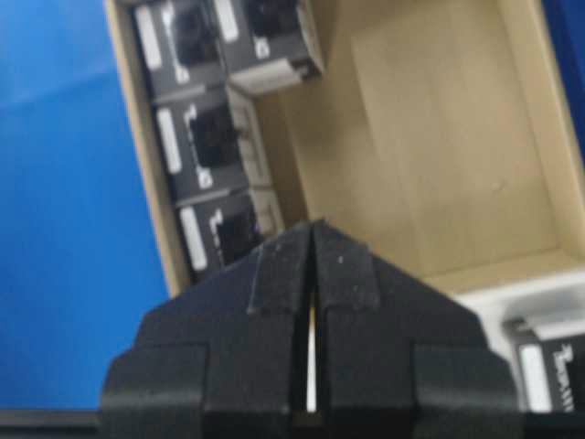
Point column 139, row 112 — depth?
(1) 33 cm
(2) 117 cm
(3) 63 cm
1
How far from the camera would you say point column 571, row 407 is?
(1) 30 cm
(2) 20 cm
1
Point column 47, row 178 or point column 534, row 313: which one is farther away from the camera?
(1) point column 47, row 178
(2) point column 534, row 313
1
